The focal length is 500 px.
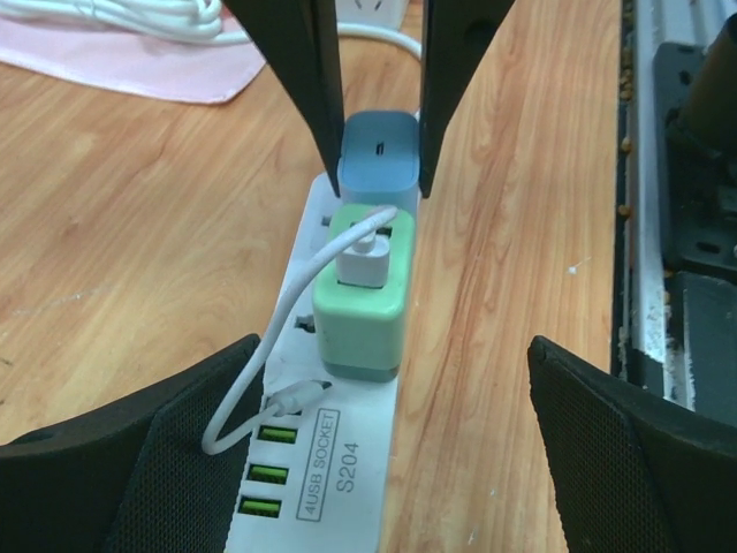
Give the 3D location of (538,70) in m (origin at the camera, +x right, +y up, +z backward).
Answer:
(0.114, 0.137, -0.327)

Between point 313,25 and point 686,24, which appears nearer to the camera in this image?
point 313,25

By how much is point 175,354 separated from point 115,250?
0.069 metres

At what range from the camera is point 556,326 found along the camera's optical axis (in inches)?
8.36

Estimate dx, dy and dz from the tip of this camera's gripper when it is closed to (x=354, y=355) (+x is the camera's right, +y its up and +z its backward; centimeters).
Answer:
(-1.2, -0.4, -0.1)

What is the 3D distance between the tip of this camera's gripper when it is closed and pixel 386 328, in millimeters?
14

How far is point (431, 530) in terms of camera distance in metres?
0.167

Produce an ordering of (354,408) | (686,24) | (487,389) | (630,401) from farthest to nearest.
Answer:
(686,24) > (487,389) > (354,408) > (630,401)

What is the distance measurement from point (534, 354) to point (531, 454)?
6.2 cm

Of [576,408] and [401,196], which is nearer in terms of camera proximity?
[576,408]

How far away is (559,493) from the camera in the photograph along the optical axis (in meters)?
0.118

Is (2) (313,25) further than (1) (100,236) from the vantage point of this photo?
No

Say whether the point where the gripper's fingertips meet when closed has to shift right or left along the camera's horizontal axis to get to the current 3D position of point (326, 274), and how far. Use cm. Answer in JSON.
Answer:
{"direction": "left", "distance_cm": 1.9}

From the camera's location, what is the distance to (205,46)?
1.123 feet

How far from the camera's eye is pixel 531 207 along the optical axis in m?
0.254

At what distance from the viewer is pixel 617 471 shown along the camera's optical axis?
85 millimetres

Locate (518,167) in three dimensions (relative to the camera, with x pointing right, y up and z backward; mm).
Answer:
(84, 60, -272)

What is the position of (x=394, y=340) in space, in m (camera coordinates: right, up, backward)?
(0.008, -0.018, -0.142)

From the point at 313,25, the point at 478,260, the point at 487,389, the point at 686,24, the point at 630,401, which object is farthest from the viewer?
the point at 686,24

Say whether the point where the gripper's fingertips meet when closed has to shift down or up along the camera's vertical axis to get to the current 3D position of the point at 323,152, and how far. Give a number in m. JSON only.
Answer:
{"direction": "up", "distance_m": 0.062}

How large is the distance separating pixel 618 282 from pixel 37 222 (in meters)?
0.288

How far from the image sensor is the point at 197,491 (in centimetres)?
10.4

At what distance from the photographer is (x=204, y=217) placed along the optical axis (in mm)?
255

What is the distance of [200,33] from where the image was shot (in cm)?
33.6

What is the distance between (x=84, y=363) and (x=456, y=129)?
22.4 centimetres

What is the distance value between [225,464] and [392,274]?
0.209 feet

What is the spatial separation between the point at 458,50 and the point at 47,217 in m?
0.227
